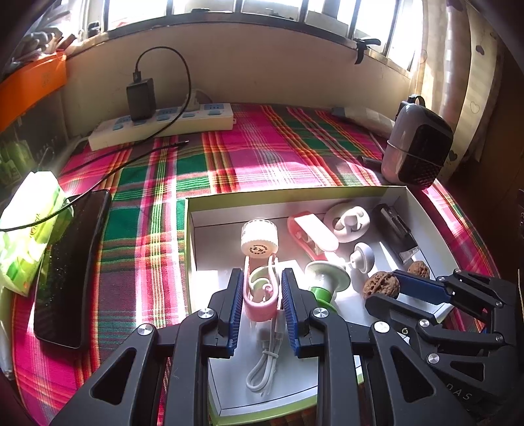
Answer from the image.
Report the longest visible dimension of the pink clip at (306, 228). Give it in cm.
It's 4.6 cm long.

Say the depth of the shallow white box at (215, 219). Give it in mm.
I'd say 163 mm.

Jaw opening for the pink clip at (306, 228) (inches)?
About 1.0 in across.

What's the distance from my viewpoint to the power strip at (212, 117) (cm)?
It's roughly 27.4 cm from the lens.

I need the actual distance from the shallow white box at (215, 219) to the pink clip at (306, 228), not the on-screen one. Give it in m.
It comes to 0.073 m.

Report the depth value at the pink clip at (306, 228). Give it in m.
0.152 m, roughly.

